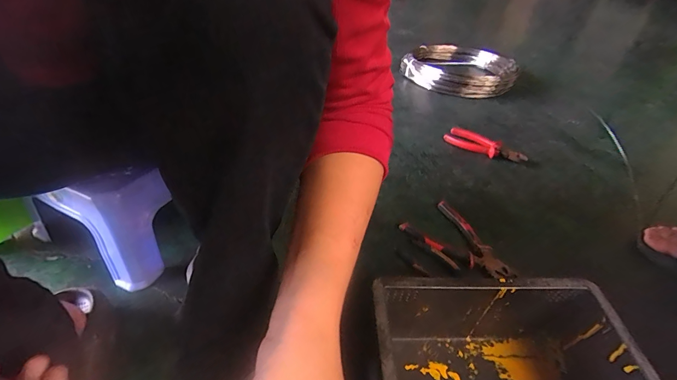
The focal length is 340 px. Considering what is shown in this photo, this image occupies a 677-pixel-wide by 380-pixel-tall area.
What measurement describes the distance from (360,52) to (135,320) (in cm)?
43.5

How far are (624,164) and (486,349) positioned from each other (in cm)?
65.1

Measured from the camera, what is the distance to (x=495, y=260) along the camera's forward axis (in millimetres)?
528

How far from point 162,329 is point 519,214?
2.058ft

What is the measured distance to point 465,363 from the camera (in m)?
0.41

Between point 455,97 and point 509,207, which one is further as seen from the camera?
point 455,97

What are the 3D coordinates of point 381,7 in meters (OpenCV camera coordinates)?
(0.029, -0.122, 0.226)

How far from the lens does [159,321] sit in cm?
44.1

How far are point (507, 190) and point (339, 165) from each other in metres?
0.59

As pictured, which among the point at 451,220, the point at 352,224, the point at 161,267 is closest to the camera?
the point at 352,224

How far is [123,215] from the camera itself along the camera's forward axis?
0.42 metres

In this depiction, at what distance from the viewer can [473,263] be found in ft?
1.73

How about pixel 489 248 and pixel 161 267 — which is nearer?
pixel 161 267

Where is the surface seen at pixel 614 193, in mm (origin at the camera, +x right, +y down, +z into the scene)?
(565, 7, 689)

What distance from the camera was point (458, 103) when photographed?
986 mm

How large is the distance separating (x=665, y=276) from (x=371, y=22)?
0.71 meters

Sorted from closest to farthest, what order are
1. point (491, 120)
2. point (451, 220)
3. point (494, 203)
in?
1. point (451, 220)
2. point (494, 203)
3. point (491, 120)

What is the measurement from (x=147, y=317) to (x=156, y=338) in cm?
3.2

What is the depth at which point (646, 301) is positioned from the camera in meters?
0.65

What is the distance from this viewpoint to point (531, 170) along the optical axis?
0.75 meters

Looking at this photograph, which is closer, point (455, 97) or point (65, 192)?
point (65, 192)

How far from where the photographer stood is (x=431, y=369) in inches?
15.73

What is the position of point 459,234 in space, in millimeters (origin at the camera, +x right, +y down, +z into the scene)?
(209, 77, 585)
